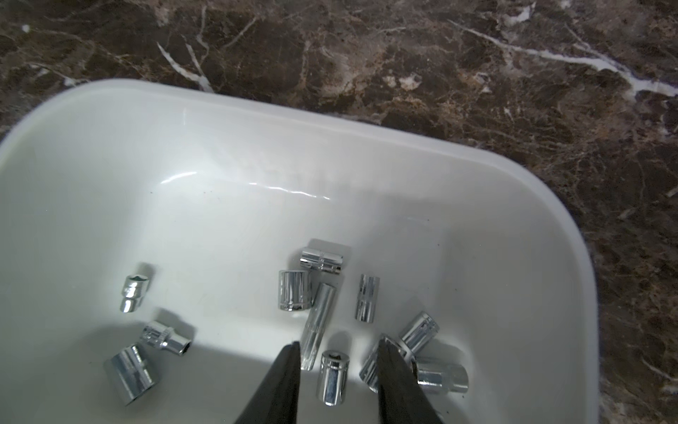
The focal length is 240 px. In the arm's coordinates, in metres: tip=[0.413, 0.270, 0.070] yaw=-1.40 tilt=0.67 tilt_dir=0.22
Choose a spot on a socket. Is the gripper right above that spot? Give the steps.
Socket: at (333, 378)
Going straight down, the gripper lands at: (340, 325)
Error right in the picture ~ -0.003 m
Error up in the picture ~ -0.026 m
Picture right, in the arm's axes = (cos(yaw), sin(yaw)) = (cos(-1.40), sin(-1.40)) = (0.170, -0.985)
Picture up, in the arm's axes = (-sin(yaw), cos(yaw)) = (0.985, 0.170)
Move = error right * picture right + error up * picture up = -0.003 * (0.170, -0.985) + (-0.026) * (0.985, 0.170) = (-0.026, -0.001) m
Goal = tip + move = (0.413, 0.270) + (-0.026, -0.001) = (0.387, 0.269) m
Distance to move = sqrt((-0.026)**2 + (-0.001)**2) = 0.026 m
Lined up (within 0.02 m)? 0.026 >= 0.02, so no
